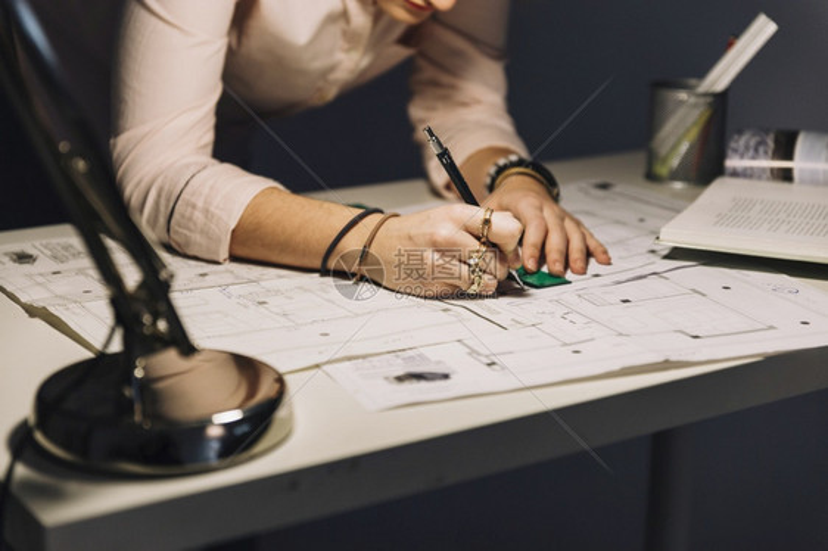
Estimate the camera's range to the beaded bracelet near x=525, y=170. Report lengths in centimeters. 140.9
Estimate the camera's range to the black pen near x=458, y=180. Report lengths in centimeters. 122.3
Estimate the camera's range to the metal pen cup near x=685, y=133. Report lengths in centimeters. 151.7
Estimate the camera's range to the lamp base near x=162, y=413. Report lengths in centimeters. 93.2
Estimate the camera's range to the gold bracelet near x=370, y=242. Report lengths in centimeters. 122.2
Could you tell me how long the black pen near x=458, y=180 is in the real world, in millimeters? 143
